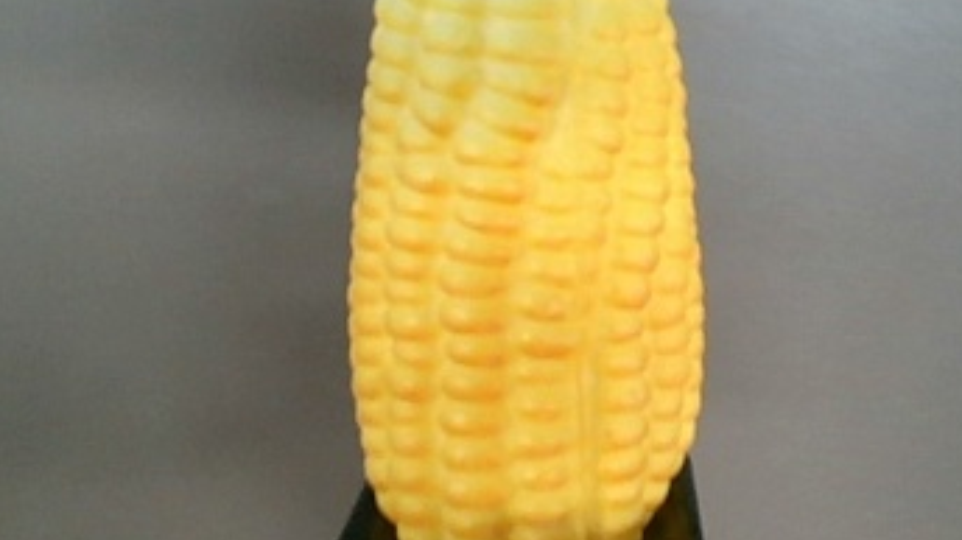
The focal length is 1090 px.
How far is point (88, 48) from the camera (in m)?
0.273
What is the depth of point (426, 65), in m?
0.124
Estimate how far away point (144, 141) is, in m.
0.275
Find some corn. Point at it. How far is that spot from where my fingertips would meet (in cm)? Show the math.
Where the fingertips would meet: pixel (534, 507), depth: about 16.4 cm
Corn: pixel (527, 292), depth: about 12.4 cm
Ahead = object depth - fingertip depth = 12.4 - 16.4 = -4.0 cm
Right of the fingertips: about 0.2 cm
Down from the fingertips: about -3.9 cm
Total distance = sqrt(ahead^2 + right^2 + down^2) = sqrt((-4.0)^2 + 0.2^2 + (-3.9)^2) = 5.6 cm
